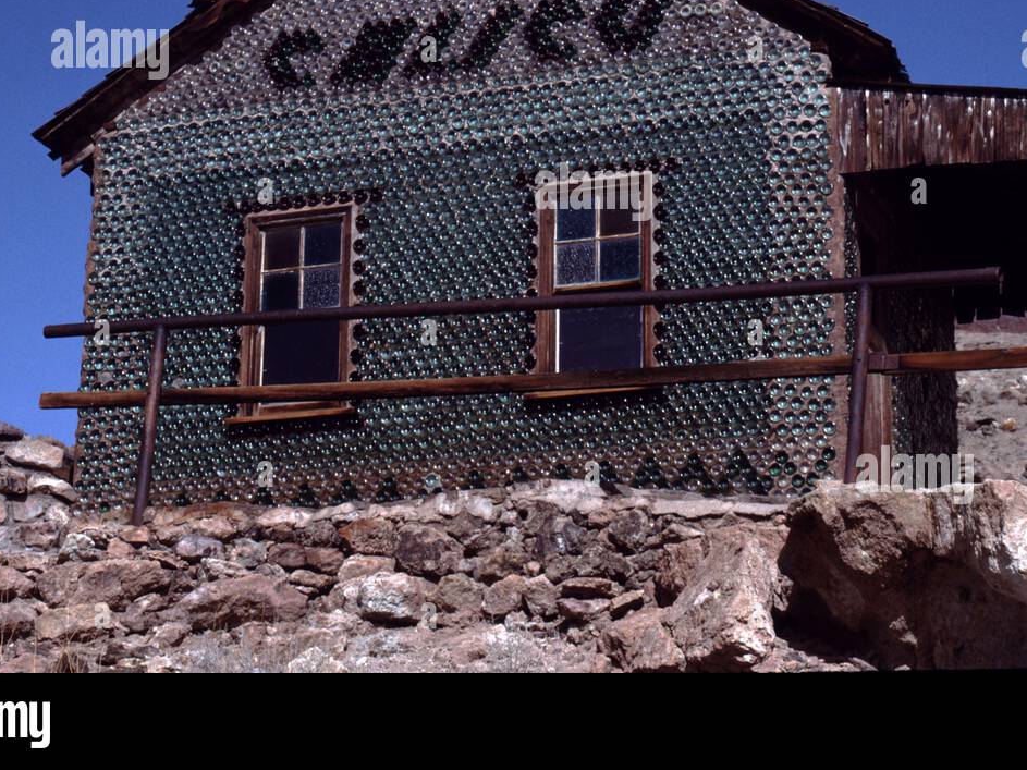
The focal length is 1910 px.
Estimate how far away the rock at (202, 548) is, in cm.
1222.7
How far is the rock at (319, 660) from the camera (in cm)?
1100.0
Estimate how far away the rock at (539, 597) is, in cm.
1146.1
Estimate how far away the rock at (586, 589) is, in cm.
1138.3
